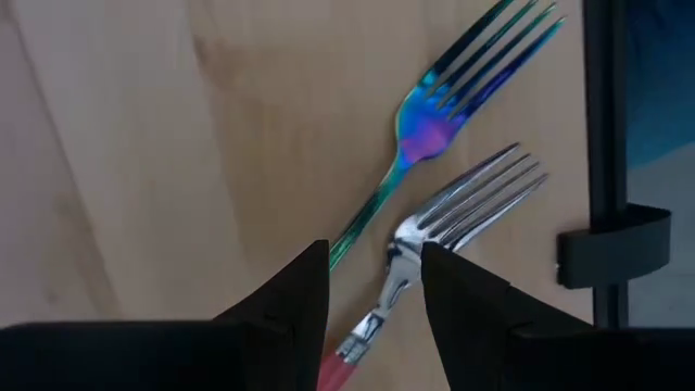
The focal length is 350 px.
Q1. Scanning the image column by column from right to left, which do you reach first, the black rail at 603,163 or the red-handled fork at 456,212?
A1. the black rail

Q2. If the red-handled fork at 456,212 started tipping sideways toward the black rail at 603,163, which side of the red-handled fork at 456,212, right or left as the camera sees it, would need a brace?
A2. right

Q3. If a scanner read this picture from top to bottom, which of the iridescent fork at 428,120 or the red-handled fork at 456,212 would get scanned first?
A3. the iridescent fork

